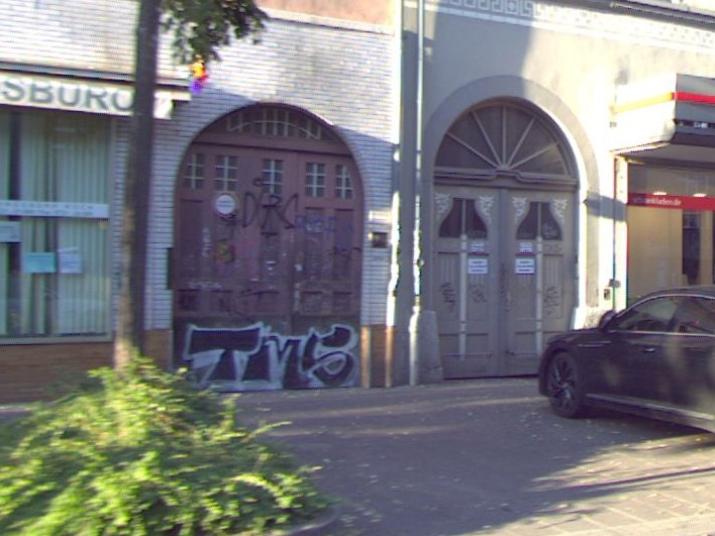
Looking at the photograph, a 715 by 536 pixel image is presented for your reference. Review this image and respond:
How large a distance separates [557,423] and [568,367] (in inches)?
36.3

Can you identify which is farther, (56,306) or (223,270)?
(223,270)

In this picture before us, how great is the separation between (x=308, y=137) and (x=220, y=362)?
2.92 meters

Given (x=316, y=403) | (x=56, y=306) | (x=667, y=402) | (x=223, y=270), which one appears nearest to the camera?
(x=667, y=402)

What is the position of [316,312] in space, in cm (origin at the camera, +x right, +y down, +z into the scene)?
(-48, 54, 1300)

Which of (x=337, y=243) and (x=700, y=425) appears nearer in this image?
(x=700, y=425)

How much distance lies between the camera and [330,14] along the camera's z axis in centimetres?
1273

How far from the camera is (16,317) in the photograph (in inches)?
462

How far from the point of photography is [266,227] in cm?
1272

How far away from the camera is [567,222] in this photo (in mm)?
14325

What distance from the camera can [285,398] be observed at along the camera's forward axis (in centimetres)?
1130

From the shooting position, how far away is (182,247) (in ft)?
40.8

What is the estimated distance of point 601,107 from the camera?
14.3m

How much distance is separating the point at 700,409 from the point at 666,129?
5.58 metres

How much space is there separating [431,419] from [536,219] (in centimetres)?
612

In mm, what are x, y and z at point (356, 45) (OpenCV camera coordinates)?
(16, -2731, 12823)

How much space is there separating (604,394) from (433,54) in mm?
5540

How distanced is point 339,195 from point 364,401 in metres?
3.00

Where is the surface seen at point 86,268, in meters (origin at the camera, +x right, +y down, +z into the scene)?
(-2.98, 0.00, 11.85)

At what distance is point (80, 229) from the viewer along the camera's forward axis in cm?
1184

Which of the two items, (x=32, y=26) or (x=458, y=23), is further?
(x=458, y=23)

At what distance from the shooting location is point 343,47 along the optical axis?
41.9 feet

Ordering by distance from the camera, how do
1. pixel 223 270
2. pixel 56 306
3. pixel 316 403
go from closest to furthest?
pixel 316 403 < pixel 56 306 < pixel 223 270
